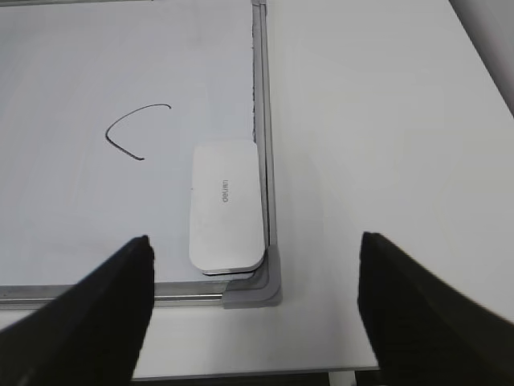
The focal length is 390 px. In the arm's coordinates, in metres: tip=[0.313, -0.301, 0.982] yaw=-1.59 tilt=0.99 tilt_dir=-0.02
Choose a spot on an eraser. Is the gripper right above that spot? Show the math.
Eraser: at (226, 206)
Going straight down, the gripper lands at: (254, 360)
Offset right in the picture ≈ -0.022 m
Offset up in the picture ≈ 0.118 m
Picture right, in the arm's axes = (cos(yaw), sin(yaw)) = (cos(-1.59), sin(-1.59)) = (-0.019, -1.000)
Picture up, in the arm's axes = (-sin(yaw), cos(yaw)) = (1.000, -0.019)
Move = offset right * picture right + offset up * picture up = -0.022 * (-0.019, -1.000) + 0.118 * (1.000, -0.019) = (0.118, 0.020) m
Target = tip + move = (0.313, -0.301) + (0.118, 0.020) = (0.431, -0.281) m
Length of the move = sqrt(0.118^2 + 0.020^2) = 0.120 m
Lined up (within 0.02 m)? 0.120 >= 0.02, so no
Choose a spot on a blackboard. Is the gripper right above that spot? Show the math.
Blackboard: at (64, 208)
Going straight down, the gripper lands at: (254, 360)
Offset right in the picture ≈ -0.177 m
Offset up in the picture ≈ 0.136 m
Picture right, in the arm's axes = (cos(yaw), sin(yaw)) = (cos(-1.59), sin(-1.59)) = (-0.019, -1.000)
Picture up, in the arm's axes = (-sin(yaw), cos(yaw)) = (1.000, -0.019)
Move = offset right * picture right + offset up * picture up = -0.177 * (-0.019, -1.000) + 0.136 * (1.000, -0.019) = (0.139, 0.174) m
Target = tip + move = (0.313, -0.301) + (0.139, 0.174) = (0.452, -0.127) m
Length of the move = sqrt(0.139^2 + 0.174^2) = 0.223 m
Lined up (within 0.02 m)? 0.223 >= 0.02, so no
